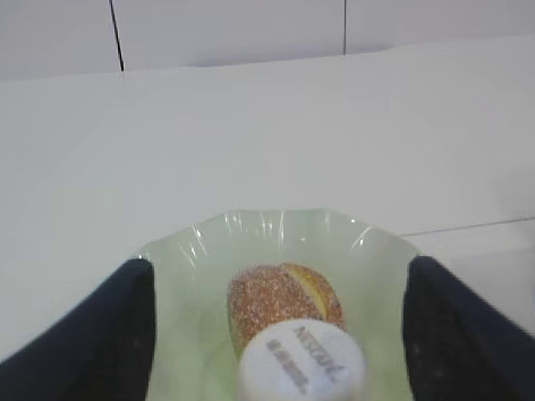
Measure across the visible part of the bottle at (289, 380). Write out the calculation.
Actual span ≈ 3.1 cm
Edge pixels: (238, 380), (367, 380)
Span in the image = 367 - 238 = 129 px
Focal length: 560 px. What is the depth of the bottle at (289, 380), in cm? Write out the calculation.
Depth = focal length × actual span / span in the image = 560 × 3.1 / 129 = 13.5 cm
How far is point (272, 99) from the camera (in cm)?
81.2
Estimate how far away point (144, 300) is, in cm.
10.9
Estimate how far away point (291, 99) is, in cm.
80.8
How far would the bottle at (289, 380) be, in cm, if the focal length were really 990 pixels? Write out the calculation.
Depth = focal length × actual span / span in the image = 990 × 3.1 / 129 = 23.8 cm
